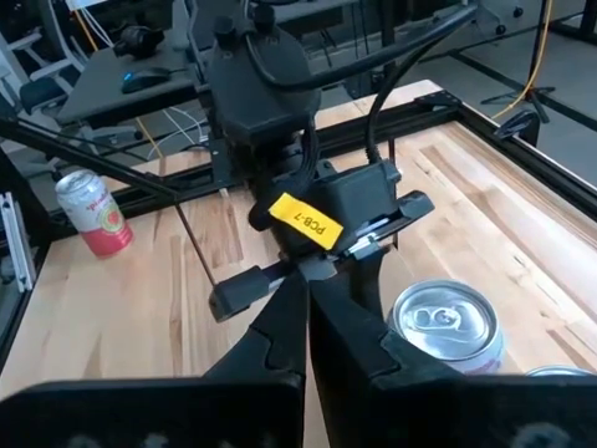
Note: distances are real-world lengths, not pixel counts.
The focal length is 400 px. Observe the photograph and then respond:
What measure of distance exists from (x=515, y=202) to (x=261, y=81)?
429mm

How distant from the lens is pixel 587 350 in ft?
1.216

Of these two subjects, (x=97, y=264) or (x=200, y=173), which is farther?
(x=200, y=173)

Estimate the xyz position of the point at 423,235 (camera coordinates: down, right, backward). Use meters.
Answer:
(0.015, 0.156, -0.515)

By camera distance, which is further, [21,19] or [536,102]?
[21,19]

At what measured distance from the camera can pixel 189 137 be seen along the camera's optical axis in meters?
2.781

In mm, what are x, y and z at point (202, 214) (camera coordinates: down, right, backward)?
(-15, -155, -640)

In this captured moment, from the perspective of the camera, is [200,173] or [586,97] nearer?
[200,173]

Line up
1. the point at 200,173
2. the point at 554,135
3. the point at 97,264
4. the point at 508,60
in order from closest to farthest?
the point at 97,264 < the point at 200,173 < the point at 554,135 < the point at 508,60

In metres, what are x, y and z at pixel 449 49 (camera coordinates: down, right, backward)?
(-1.350, 1.161, -3.159)

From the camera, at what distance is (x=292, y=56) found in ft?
0.747

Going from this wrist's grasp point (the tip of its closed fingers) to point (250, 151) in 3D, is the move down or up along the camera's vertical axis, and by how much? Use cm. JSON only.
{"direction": "up", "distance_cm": 6.4}

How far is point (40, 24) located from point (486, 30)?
11.151 feet

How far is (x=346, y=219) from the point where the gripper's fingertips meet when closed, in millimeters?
135

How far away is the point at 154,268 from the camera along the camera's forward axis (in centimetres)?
56.1

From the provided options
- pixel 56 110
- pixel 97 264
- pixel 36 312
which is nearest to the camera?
pixel 36 312

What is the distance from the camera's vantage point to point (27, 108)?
2.472 metres

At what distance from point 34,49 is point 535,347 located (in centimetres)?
340.8

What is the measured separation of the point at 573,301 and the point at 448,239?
0.462 feet

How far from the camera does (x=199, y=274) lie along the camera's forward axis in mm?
536

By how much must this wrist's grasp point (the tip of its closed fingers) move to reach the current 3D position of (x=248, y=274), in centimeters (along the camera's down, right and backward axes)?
(1.4, -3.7, -14.9)

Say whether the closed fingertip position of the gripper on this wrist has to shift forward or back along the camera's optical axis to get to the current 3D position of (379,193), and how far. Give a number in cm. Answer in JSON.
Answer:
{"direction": "forward", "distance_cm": 13.9}

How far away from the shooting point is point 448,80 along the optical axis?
2.775m

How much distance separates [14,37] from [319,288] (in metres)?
3.680

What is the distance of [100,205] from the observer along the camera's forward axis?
0.549 metres

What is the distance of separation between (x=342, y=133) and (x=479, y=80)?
2.379 meters

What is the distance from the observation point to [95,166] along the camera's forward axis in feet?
1.987
